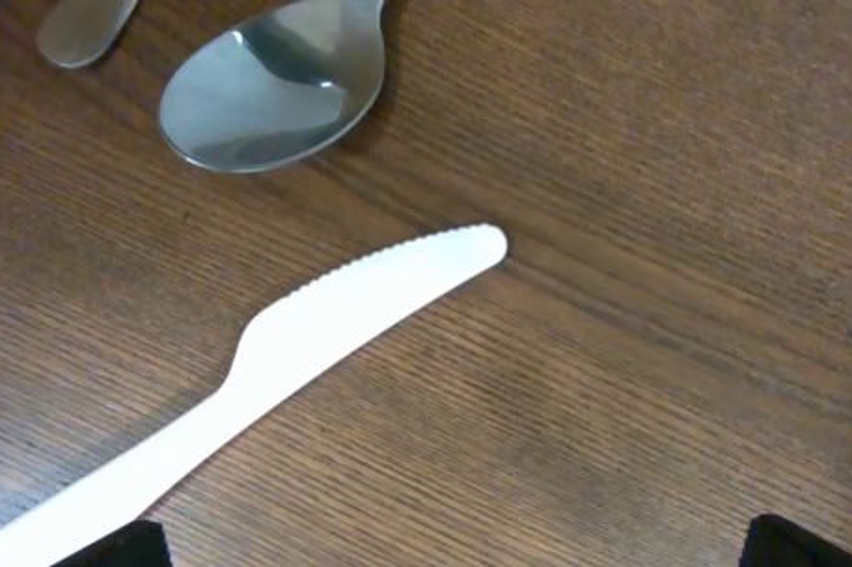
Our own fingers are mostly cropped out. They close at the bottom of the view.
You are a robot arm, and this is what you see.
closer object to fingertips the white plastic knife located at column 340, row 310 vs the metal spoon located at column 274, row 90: The white plastic knife
